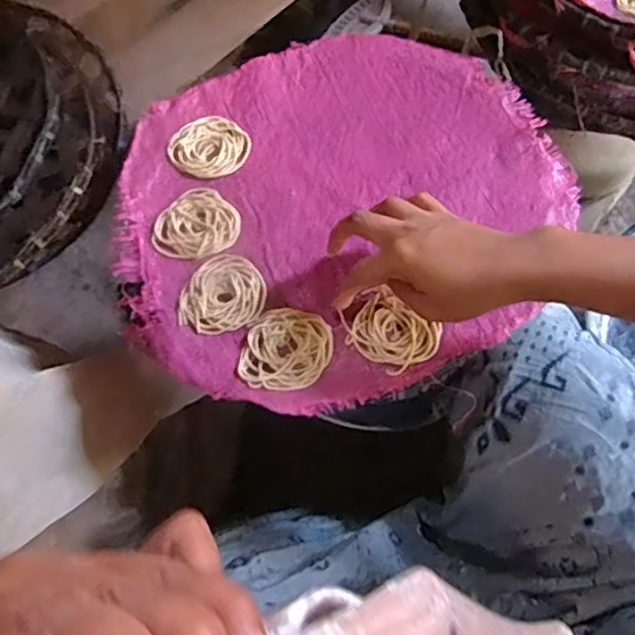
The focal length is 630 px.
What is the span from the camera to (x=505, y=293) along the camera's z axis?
399 mm

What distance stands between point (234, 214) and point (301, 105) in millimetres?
138

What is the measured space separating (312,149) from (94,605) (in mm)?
468

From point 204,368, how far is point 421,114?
30.5cm

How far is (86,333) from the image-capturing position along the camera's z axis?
3.236ft

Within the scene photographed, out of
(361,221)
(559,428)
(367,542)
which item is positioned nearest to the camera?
(361,221)

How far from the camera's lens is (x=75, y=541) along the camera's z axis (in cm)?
60.8

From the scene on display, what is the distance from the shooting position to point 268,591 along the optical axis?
1.639ft

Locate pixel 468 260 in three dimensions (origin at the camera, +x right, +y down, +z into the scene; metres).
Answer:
(0.102, -0.039, 0.408)

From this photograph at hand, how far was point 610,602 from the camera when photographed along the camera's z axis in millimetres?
468

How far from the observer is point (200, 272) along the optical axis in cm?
52.9

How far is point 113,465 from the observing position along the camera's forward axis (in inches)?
22.70

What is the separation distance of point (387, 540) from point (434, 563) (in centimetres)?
8.6

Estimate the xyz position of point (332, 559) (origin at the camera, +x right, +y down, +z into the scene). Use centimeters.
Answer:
(1.6, 18.9, 53.3)

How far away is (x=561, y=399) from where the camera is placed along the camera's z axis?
506 mm

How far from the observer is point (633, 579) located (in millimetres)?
466

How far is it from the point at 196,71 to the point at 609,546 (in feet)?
2.054

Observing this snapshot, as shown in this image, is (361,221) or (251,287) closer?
(361,221)

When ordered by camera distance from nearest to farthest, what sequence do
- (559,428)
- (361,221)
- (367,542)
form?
(361,221)
(559,428)
(367,542)

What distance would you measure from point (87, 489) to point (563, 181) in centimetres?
46.9

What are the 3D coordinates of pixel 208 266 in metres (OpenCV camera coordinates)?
(-0.087, -0.045, 0.531)

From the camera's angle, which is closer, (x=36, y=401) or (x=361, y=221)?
(x=361, y=221)
